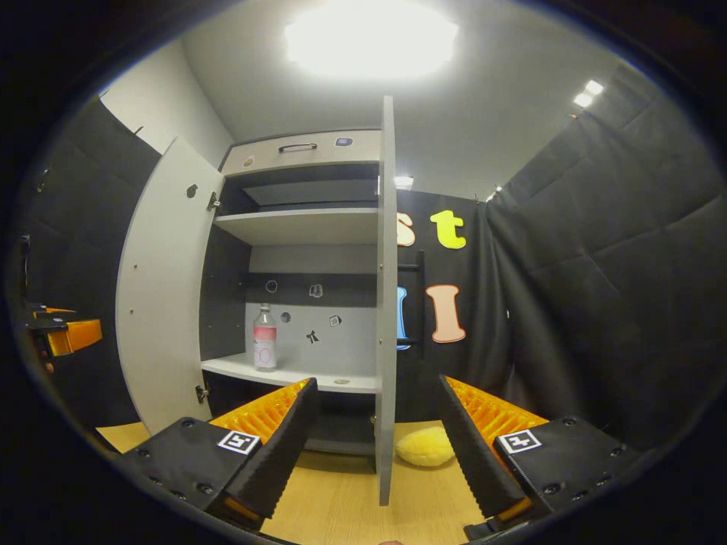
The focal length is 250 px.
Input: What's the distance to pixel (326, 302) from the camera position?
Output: Around 32.5 in
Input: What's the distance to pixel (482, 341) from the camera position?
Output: Around 42.3 in
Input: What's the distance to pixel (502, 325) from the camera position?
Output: Around 42.8 in
